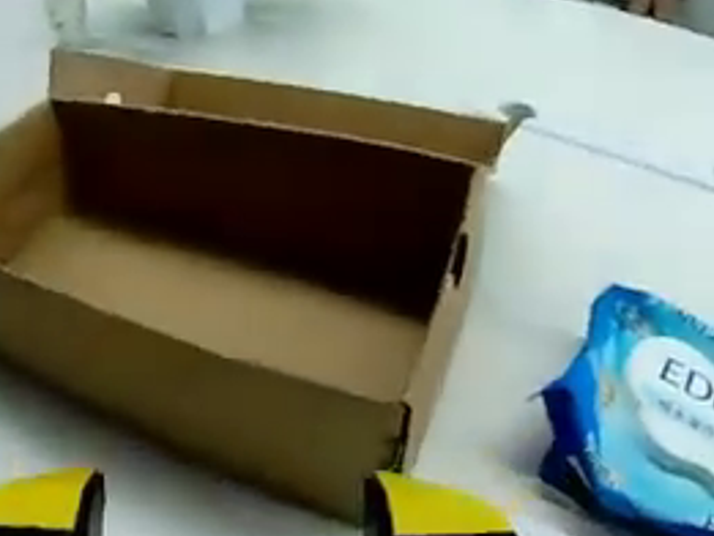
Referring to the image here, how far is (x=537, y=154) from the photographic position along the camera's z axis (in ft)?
1.58

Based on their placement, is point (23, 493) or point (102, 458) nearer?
point (23, 493)

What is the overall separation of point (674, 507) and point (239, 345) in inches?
8.96

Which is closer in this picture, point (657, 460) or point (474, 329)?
point (657, 460)

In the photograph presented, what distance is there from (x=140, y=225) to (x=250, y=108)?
0.15 m

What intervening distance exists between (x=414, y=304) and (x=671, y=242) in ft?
0.71

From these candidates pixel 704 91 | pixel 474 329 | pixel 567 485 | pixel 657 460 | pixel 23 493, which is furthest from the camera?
pixel 704 91

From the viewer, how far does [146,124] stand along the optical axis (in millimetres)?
332

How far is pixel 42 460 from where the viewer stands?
0.767 feet

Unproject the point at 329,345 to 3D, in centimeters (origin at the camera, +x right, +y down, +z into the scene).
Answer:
(-1.4, 4.1, 30.3)

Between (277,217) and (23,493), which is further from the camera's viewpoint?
(277,217)

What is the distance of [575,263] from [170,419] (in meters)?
0.27

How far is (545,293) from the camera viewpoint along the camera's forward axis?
34.5cm

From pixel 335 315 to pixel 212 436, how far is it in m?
0.12

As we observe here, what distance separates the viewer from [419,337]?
310mm

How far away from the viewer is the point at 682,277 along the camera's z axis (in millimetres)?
359

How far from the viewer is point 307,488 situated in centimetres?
22.0

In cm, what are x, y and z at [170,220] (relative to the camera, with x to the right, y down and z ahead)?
(-12.2, -3.1, 36.7)

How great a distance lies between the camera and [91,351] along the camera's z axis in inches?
8.59

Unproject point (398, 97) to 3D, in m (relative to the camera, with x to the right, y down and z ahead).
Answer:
(0.045, -0.168, 0.562)

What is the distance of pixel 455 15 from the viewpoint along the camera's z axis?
827mm

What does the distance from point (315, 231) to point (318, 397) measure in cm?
16.8

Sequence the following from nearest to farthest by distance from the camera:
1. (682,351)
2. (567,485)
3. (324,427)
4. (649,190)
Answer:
(324,427)
(567,485)
(682,351)
(649,190)
